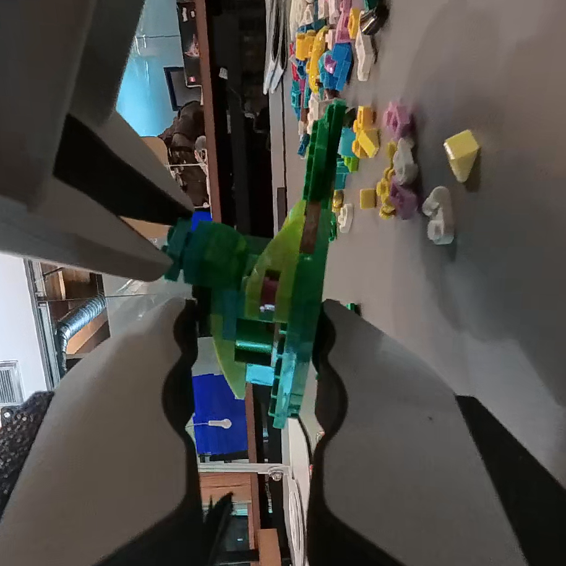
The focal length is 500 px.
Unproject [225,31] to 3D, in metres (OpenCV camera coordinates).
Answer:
(-0.195, -0.789, 1.704)

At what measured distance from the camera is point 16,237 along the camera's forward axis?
0.088 meters

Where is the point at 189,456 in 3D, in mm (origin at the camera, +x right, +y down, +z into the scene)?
(-15, 28, 76)

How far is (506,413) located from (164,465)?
78 mm

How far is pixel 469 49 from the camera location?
12.9 cm

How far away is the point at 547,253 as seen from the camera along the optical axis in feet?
0.321

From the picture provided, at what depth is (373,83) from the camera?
20.8cm

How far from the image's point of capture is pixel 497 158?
11.6cm

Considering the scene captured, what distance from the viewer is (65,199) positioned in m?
0.095

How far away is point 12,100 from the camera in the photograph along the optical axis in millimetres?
78

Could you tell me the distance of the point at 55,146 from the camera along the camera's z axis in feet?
0.275

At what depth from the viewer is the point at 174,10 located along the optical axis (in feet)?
12.245

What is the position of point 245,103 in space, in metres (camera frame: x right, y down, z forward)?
(-0.135, -0.578, 1.736)
